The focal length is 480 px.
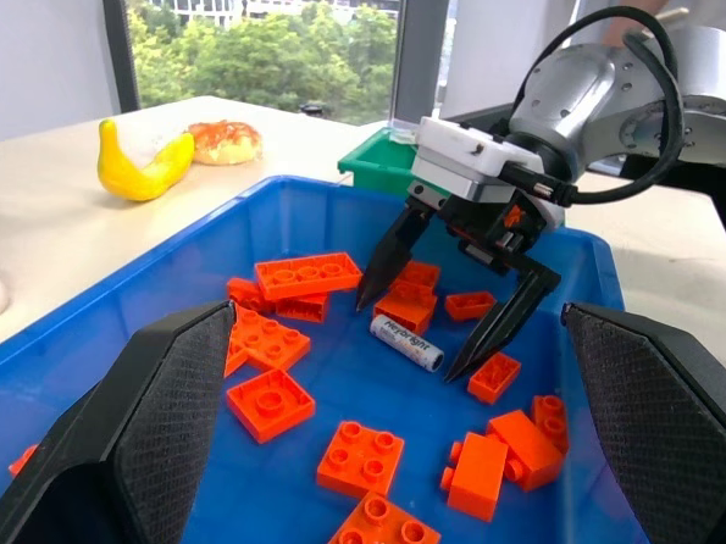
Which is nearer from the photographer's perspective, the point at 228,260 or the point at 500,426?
the point at 500,426

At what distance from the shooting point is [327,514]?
0.191 meters

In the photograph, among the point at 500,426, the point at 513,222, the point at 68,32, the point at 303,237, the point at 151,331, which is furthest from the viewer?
the point at 68,32

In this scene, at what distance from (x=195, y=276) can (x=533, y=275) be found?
0.597 feet

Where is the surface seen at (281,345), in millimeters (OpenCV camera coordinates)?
(-43, 40, 253)

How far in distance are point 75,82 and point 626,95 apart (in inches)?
32.84

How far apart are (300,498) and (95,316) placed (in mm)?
118

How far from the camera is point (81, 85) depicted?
2.571 ft

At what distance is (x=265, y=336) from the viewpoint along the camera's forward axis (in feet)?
0.863

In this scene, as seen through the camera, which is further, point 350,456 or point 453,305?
point 453,305

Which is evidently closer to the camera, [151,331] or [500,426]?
[151,331]

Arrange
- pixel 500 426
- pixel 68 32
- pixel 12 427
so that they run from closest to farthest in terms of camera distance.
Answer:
pixel 12 427, pixel 500 426, pixel 68 32

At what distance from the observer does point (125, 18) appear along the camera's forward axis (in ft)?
2.638

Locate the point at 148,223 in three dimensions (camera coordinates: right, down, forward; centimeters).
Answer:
(-18.8, -4.2, 41.7)

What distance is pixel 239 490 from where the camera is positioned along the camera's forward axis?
0.644ft

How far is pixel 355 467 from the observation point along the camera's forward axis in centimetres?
20.0

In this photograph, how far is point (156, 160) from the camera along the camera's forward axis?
1.557 ft

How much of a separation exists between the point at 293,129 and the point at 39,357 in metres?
0.574

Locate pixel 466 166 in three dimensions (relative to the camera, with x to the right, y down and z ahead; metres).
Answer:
(0.047, -0.047, 0.217)

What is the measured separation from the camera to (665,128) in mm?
238

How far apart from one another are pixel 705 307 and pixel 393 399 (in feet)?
0.908

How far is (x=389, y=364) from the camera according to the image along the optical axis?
0.866ft

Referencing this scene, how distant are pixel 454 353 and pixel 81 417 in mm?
234
